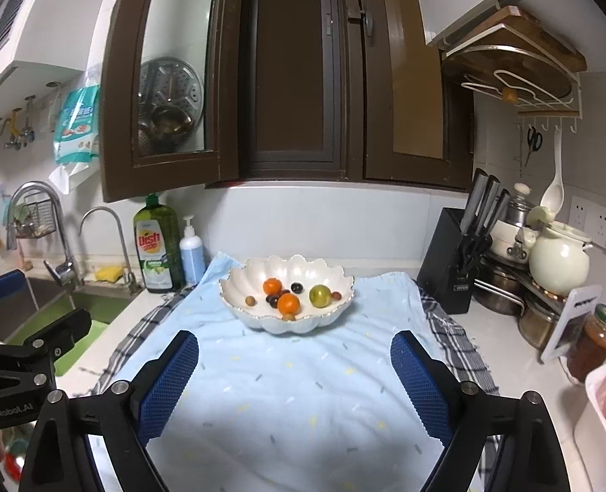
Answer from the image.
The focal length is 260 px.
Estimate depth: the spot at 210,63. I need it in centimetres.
48.8
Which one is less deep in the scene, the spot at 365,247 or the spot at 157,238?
spot at 157,238
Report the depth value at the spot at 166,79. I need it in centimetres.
50.2
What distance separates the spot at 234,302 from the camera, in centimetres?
53.0
